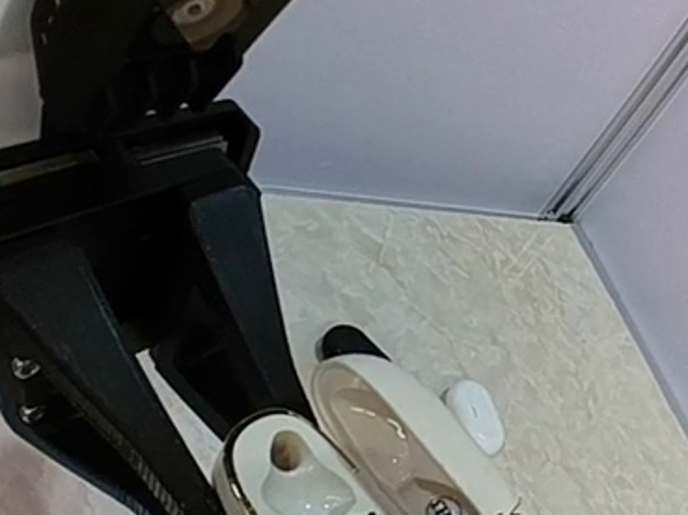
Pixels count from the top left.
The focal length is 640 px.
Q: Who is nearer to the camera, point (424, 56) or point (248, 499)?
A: Looks like point (248, 499).
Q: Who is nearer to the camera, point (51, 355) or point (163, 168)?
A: Looks like point (51, 355).
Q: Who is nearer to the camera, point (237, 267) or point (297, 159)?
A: Looks like point (237, 267).
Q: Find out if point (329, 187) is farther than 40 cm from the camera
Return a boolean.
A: True
